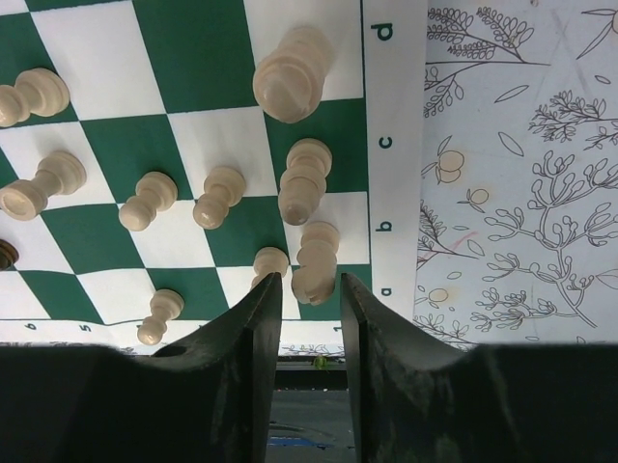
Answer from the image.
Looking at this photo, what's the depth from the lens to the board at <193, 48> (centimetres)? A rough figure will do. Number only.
13
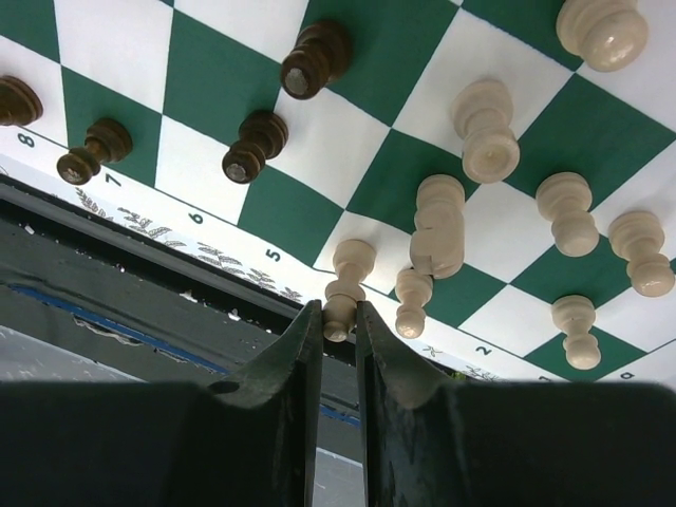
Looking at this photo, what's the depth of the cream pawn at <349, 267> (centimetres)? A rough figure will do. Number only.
16
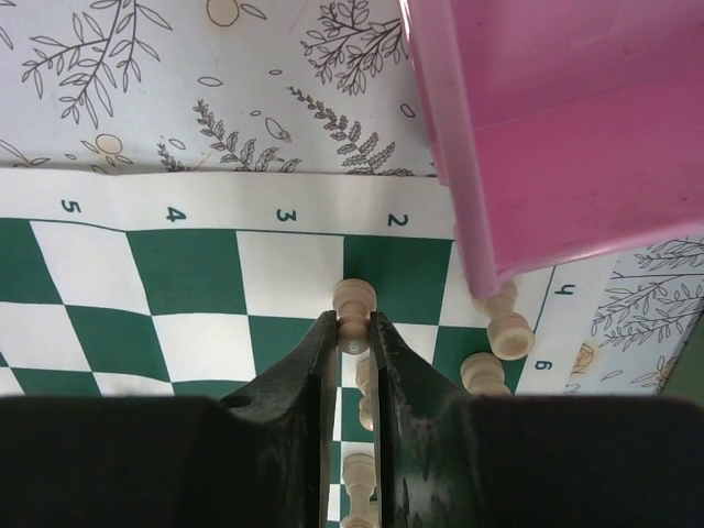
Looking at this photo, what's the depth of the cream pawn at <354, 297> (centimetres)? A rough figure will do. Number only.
15
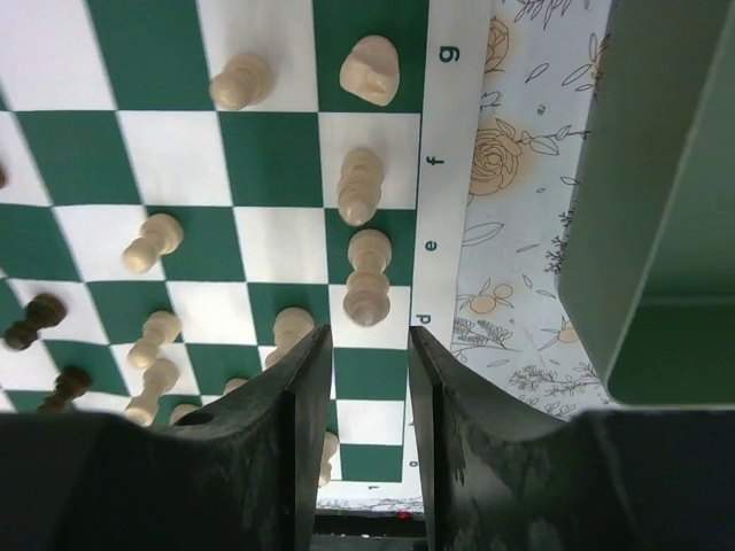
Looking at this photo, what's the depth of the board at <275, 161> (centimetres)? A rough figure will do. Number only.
17
